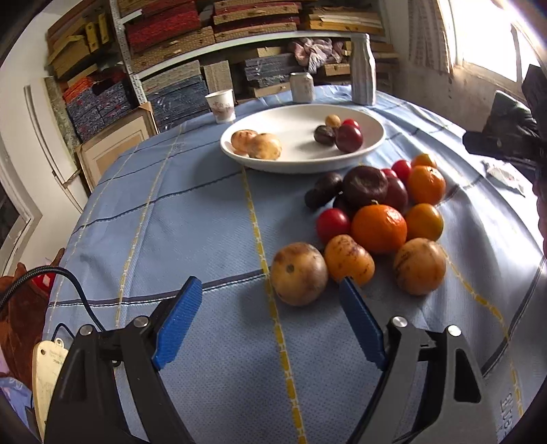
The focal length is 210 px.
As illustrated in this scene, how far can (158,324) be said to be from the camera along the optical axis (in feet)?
0.226

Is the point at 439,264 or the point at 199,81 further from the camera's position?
the point at 199,81

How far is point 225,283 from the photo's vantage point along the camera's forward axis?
0.558 feet

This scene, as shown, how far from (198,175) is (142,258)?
0.519ft

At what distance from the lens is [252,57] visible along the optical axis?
41.39 inches

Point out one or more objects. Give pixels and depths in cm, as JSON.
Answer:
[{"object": "brown fruit", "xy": [300, 273], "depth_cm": 13.3}, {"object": "counter", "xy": [191, 219], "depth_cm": 23.8}]

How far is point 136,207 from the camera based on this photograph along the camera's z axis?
284mm

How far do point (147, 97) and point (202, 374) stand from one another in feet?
4.885

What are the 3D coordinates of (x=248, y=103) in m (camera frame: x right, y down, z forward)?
(-0.069, -0.387, 0.585)

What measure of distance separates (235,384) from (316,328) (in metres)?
0.068

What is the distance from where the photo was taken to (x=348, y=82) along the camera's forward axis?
1162 mm

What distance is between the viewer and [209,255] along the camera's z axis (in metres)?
0.195

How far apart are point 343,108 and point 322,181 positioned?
25.8cm

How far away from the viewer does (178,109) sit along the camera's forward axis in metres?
1.130

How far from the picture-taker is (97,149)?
97.9 centimetres

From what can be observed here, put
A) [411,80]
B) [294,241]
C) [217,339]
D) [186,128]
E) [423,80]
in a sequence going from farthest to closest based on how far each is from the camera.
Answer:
[411,80]
[423,80]
[186,128]
[294,241]
[217,339]

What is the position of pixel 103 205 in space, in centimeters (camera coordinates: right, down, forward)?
(-32.2, -3.8, 31.1)

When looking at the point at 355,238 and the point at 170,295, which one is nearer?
the point at 355,238
